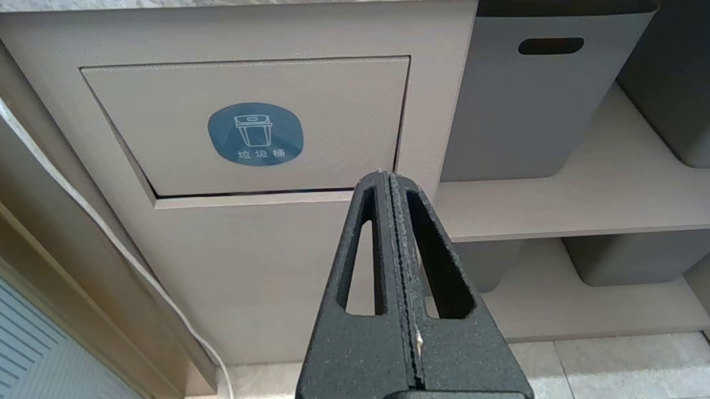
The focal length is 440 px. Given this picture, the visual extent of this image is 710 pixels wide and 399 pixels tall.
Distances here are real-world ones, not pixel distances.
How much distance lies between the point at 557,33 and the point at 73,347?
28.94 inches

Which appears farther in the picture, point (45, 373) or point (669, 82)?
point (669, 82)

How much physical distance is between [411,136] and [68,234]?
414 millimetres

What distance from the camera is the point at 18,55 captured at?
0.37 m

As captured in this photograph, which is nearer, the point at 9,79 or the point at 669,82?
the point at 9,79

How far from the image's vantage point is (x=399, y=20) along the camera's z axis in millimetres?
376

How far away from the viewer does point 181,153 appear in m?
0.49

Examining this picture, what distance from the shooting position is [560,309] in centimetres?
102.9

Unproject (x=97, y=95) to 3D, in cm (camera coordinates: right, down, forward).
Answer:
(-24.4, -9.9, 41.1)

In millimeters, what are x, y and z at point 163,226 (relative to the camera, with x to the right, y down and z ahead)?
(-251, 35, 569)

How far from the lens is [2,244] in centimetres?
44.0

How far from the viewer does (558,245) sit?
1139 millimetres

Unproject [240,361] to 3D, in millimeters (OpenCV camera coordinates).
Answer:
(-251, 352, 945)

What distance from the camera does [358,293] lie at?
0.75 meters

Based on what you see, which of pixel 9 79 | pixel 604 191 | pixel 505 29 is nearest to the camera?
pixel 9 79

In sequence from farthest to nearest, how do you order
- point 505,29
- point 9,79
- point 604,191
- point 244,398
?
point 244,398, point 604,191, point 505,29, point 9,79

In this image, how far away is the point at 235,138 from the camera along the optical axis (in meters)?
0.47

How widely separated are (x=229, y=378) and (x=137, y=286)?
43.4cm

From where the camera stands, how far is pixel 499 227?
678 millimetres

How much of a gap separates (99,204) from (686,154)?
90.4 cm

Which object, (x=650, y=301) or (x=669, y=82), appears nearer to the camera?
(x=669, y=82)

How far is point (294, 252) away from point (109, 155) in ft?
0.91

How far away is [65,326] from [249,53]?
0.44 meters
